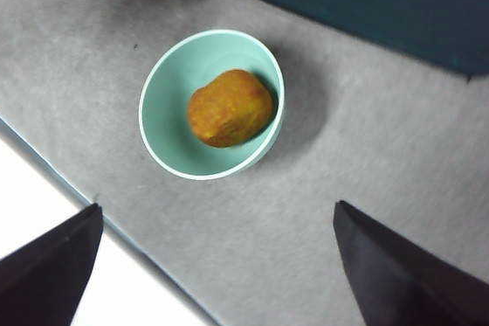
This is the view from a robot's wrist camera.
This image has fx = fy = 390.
What forward distance along the gripper's axis separates the fingertips from the brownish-green oval kiwi-looking fruit? Report lengths in cm. Return JSON. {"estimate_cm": 17.9}
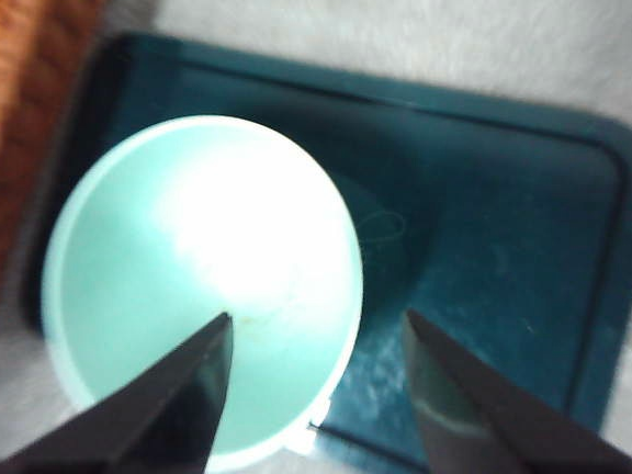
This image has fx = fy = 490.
What forward distance along the gripper's axis separates the fingertips from the black tray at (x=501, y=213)? Report lengths in cm. Return JSON. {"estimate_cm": 8.0}
